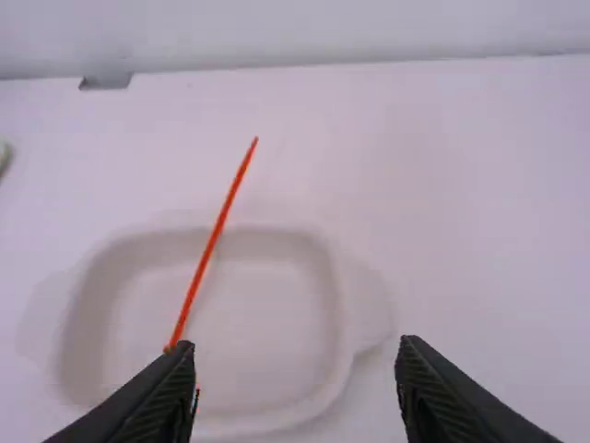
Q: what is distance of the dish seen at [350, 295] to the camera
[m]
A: The distance from the camera to the dish seen at [350, 295] comes out to 0.247 m.
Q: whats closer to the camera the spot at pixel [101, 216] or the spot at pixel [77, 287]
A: Comparing how far the spot at pixel [101, 216] and the spot at pixel [77, 287] are from the camera, the nearer is the spot at pixel [77, 287].
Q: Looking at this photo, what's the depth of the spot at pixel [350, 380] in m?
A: Looking through the camera, the spot at pixel [350, 380] is about 0.244 m away.
